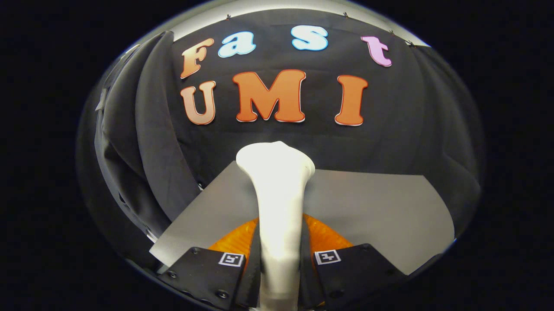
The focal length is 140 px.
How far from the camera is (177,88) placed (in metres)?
0.65

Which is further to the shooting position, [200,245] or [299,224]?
[200,245]

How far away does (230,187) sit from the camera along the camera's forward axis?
0.26 metres

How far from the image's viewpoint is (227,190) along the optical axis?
0.831 feet

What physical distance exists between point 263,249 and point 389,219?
8.28 inches

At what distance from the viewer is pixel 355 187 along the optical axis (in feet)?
0.83

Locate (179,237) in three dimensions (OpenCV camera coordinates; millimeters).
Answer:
(-152, 132, 140)

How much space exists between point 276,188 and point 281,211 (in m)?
0.03

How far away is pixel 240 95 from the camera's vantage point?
674 millimetres

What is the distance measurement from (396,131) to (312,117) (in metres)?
0.56

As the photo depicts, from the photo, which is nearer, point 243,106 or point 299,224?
point 299,224

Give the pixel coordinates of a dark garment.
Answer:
[151,142]

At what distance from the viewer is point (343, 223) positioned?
6.97 inches

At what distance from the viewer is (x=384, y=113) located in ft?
2.02

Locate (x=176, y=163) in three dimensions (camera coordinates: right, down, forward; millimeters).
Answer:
(-178, 4, 194)

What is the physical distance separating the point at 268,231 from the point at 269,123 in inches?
28.55

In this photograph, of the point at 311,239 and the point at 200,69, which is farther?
the point at 200,69

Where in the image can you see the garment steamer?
(279, 194)

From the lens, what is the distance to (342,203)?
0.706 ft

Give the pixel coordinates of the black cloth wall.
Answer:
[389,142]
